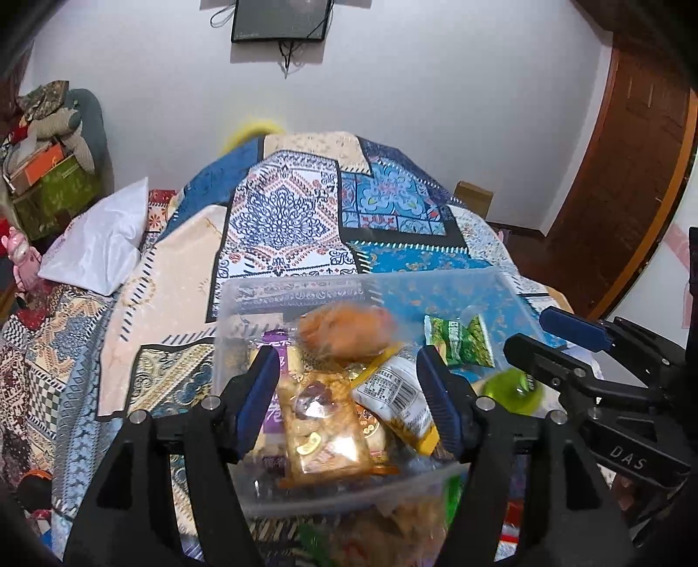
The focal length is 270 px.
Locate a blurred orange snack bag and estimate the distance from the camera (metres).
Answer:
(345, 332), 0.189 metres

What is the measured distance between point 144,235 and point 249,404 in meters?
0.756

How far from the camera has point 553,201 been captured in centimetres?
160.3

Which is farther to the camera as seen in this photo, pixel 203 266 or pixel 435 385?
pixel 203 266

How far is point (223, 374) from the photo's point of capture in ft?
0.467

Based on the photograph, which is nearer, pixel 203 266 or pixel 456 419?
pixel 456 419

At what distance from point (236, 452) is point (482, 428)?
74 mm

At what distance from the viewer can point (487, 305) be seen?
0.267m

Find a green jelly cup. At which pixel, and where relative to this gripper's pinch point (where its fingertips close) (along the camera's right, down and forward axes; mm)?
(515, 388), offset (116, 40, 21)

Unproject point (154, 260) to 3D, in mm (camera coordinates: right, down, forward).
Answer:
(-253, -27, 280)

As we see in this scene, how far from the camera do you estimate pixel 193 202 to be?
1.473ft

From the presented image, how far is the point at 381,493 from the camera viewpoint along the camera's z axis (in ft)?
0.339

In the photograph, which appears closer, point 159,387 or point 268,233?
point 159,387

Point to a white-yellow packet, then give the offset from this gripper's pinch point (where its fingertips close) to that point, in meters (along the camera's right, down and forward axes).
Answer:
(402, 397), offset (0.034, 0.040, 0.029)

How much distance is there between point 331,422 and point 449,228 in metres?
0.414

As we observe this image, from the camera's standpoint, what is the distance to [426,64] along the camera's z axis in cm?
92.1

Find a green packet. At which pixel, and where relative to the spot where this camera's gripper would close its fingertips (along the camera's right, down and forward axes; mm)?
(458,340), offset (103, 21, 104)

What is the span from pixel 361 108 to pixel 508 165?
998 millimetres

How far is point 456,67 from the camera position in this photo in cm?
92.6

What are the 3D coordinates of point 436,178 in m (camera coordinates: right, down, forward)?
(0.492, -0.591, 1.397)

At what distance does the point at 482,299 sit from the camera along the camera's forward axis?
269 mm

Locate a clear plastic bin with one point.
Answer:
(306, 284)

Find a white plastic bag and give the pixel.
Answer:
(100,244)
